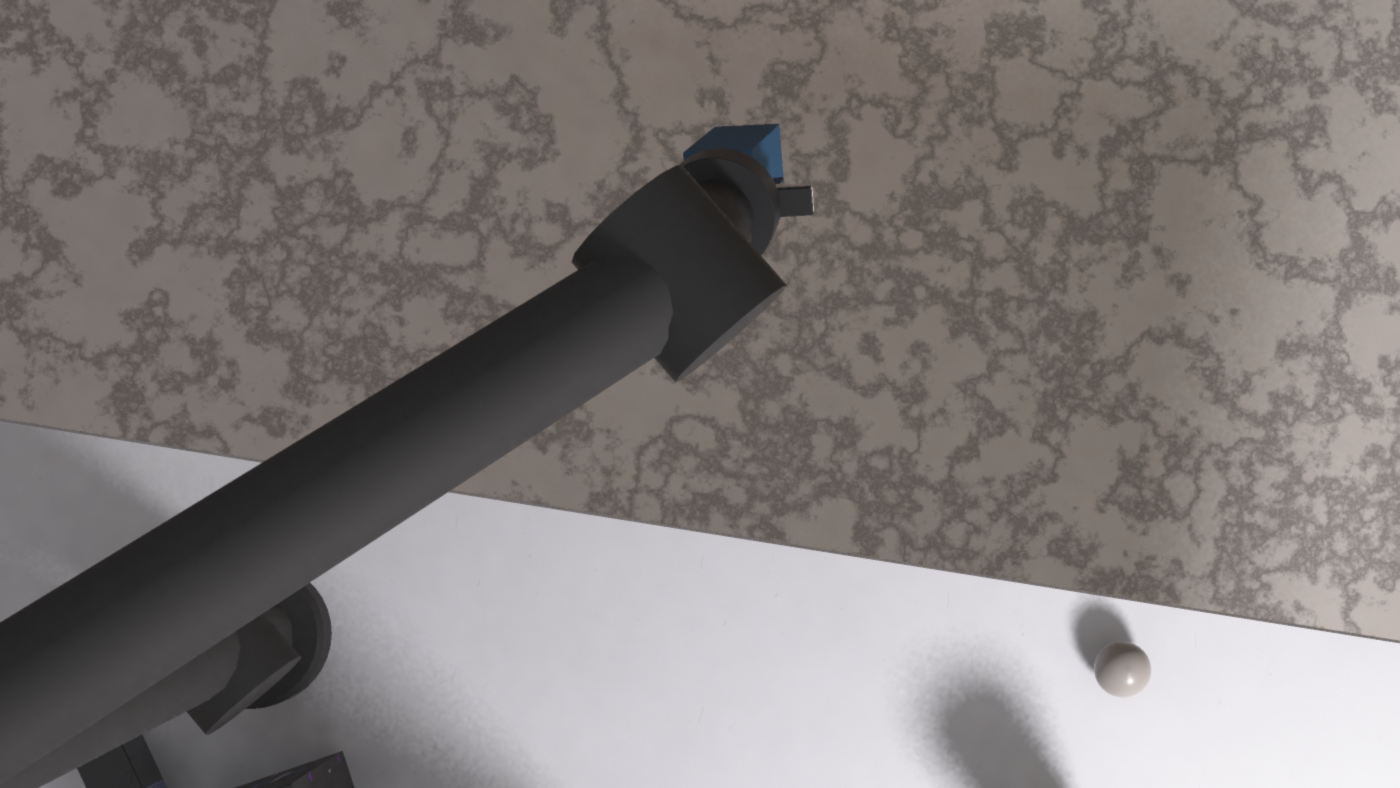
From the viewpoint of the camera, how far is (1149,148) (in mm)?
2118

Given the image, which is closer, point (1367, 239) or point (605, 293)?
point (605, 293)

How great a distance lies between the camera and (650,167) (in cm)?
211.7

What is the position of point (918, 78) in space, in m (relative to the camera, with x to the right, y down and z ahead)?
(0.250, -0.362, 2.124)

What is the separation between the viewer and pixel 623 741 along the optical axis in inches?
52.34

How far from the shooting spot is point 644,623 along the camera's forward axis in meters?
1.335

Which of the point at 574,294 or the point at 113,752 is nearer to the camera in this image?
the point at 574,294

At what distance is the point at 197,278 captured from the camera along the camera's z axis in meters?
2.109

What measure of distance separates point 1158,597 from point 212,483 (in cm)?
115.3

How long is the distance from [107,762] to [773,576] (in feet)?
1.580

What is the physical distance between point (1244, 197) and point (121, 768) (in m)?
1.404

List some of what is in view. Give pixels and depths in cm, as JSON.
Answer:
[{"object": "ball", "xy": [1122, 669], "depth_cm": 129.3}]

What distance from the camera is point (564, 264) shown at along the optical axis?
2.110 meters

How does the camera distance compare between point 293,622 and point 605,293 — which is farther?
point 293,622

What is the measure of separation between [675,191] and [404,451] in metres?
0.199

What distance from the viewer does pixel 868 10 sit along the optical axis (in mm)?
2130

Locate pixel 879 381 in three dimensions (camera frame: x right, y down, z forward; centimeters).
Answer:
(20.3, -1.4, 210.0)

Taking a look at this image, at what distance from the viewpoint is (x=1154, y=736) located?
1.329 metres
